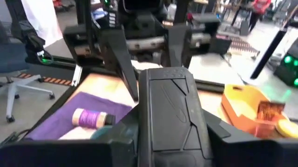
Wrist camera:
Looking at this photo, is the spot at (65, 13) or the spot at (219, 92) farther from where the picture was taken?
a: the spot at (65, 13)
b: the spot at (219, 92)
Answer: a
Looking at this photo, is the office chair at (18, 69) or the spot at (248, 69) farther from where the picture was taken?
a: the office chair at (18, 69)
b: the spot at (248, 69)
Answer: b
Looking at this photo, is the spot at (185, 130) or the spot at (285, 137) farther from where the picture was taken?
a: the spot at (185, 130)
b: the spot at (285, 137)
Answer: b
Looking at this photo, is the spot at (228, 125) or the spot at (13, 52) farther from where the picture was taken?
a: the spot at (228, 125)
b: the spot at (13, 52)
Answer: b
How much distance lies between the office chair at (18, 69) and the spot at (219, 92), point to point?
a: 227.5 centimeters
b: 319.8 centimeters
c: 161.9 centimeters
Answer: c
